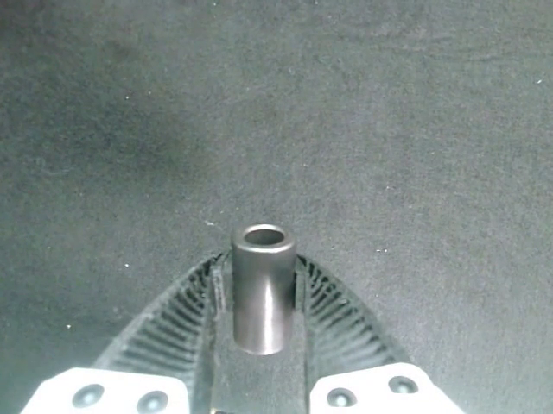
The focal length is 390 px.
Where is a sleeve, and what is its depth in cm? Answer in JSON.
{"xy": [262, 297], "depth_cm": 12.1}
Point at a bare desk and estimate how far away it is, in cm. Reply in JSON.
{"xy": [406, 122], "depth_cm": 21.1}
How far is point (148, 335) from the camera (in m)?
0.091
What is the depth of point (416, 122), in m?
0.212
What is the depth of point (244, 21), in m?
0.195
